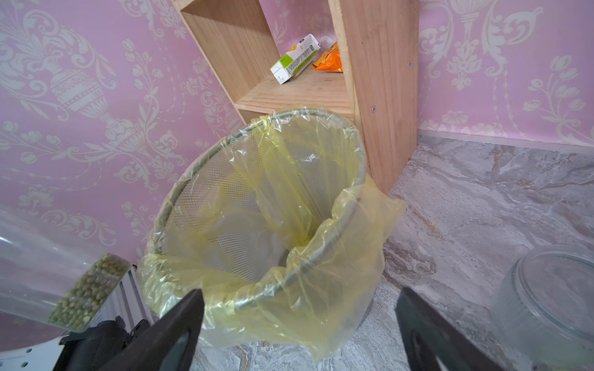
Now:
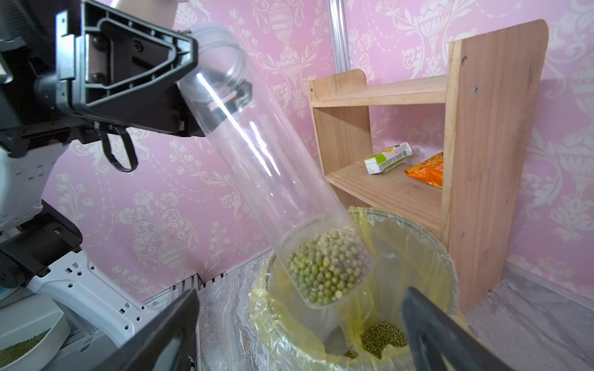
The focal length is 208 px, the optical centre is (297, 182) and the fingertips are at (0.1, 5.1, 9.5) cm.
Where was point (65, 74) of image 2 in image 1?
out of view
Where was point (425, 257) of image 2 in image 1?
[336, 141]
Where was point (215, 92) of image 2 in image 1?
out of view
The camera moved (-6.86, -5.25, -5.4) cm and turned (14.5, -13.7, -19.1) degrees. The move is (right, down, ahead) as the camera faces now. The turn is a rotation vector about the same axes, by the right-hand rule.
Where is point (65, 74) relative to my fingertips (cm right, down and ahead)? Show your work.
In image 1: out of view, so can't triangulate
Estimated depth ≈ 12.4 cm
Right of the camera ≈ -13.9 cm
Down from the camera ≈ -6.0 cm
From the fingertips = (right, down, depth) - fingertips = (-13.9, -6.0, 12.4) - (0.1, 5.1, 9.5) = (-14.0, -11.1, 2.9) cm
Would the fingertips close on that exact spot? no
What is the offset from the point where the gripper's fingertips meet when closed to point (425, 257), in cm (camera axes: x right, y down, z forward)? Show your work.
In image 1: (336, 141)
Lens distortion: small, but non-square pixels can throw off triangulation
Estimated depth ≈ 27.9 cm
Right of the camera ≈ 17.2 cm
Down from the camera ≈ 9.4 cm
From the fingertips = (right, down, depth) - fingertips = (17.2, 9.4, 27.9) - (0.1, 5.1, 9.5) = (17.1, 4.3, 18.4) cm
Would the fingertips close on that exact spot? no
